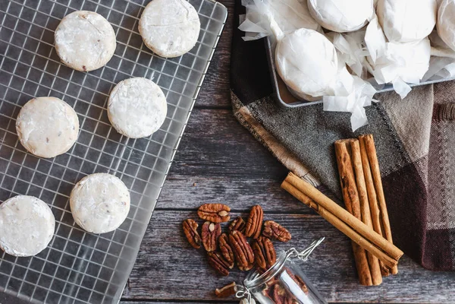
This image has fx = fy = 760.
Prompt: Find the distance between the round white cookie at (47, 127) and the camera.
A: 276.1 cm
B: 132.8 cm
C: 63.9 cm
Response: C

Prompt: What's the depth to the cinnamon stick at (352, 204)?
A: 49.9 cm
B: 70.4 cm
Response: B

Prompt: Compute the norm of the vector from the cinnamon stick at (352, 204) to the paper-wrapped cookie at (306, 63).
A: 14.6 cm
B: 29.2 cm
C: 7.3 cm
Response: A

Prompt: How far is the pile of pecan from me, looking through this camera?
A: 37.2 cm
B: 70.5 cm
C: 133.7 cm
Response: B

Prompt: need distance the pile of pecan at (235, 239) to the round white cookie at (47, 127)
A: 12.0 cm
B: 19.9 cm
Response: B

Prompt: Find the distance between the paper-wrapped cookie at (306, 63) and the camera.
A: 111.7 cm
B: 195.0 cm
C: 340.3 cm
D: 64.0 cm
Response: D

